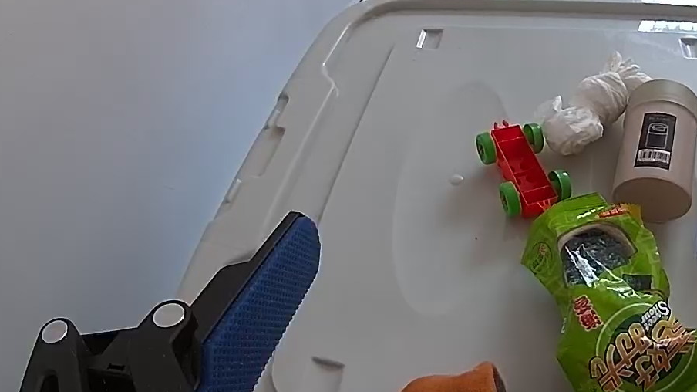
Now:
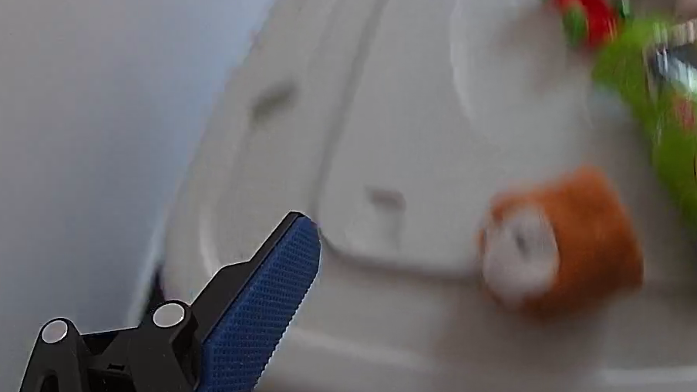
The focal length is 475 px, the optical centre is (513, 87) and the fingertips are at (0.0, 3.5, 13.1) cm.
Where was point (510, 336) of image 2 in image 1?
out of view
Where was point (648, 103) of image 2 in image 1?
[561, 293]
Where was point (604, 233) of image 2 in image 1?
out of view
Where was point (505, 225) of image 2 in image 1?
out of view
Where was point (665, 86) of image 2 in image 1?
[575, 279]
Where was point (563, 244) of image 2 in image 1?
out of view
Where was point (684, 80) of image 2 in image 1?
[596, 272]
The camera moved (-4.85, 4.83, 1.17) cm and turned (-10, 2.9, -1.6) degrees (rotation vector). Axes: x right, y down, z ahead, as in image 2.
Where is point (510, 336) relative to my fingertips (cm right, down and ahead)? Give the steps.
Match in image 1: out of view, so can't triangulate
Depth ≈ 15.6 cm
Right of the camera ≈ -0.1 cm
Down from the camera ≈ 9.1 cm
From the fingertips = (right, down, depth) - fingertips = (-0.1, 9.1, 15.6) - (0.0, 3.5, 13.1) = (-0.1, 5.6, 2.5) cm
Between the fingers? no
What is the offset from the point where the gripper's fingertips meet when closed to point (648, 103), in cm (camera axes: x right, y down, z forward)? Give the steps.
Match in image 1: (561, 293)
Lens distortion: large, but it has little effect on this depth
Without the rotation = (561, 293) rotated by (10, -2.9, 1.6) degrees = (530, 201)
Disparity in x = 530 - 648 = -118 px
Pixels from centre = 530 - 513 = 17 px
Depth = (focal length × move right - pixels from centre × move ahead) / disparity = (475 × (-4.85) - 17 × 1.17) / (-118) = (-2303.75 - 19.89) / (-118) = -2323.64 / (-118) = 19.7 cm
Right of the camera ≈ 5.8 cm
Down from the camera ≈ 0.7 cm
From the fingertips = (right, down, depth) - fingertips = (5.8, 0.7, 19.7) - (0.0, 3.5, 13.1) = (5.8, -2.8, 6.6) cm
Between the fingers? no
